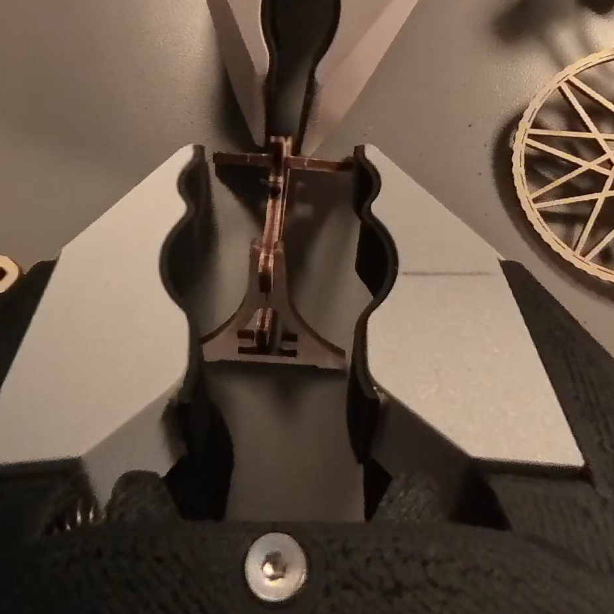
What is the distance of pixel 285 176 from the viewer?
0.444ft

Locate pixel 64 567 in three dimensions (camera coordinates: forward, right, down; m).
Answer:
(0.055, -0.023, 0.023)

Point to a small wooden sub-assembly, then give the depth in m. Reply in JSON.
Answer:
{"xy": [275, 257], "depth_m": 0.129}

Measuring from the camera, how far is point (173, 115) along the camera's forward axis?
0.151 meters

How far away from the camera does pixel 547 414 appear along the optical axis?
0.243ft

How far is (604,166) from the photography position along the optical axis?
0.480 feet

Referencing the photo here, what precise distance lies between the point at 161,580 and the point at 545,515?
0.133 ft

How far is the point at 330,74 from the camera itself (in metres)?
0.123

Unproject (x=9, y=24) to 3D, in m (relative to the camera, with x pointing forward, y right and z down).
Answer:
(0.152, -0.097, -0.093)

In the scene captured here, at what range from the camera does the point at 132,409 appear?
2.83 inches

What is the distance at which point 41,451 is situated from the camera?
68 mm

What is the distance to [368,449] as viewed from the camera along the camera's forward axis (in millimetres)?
82
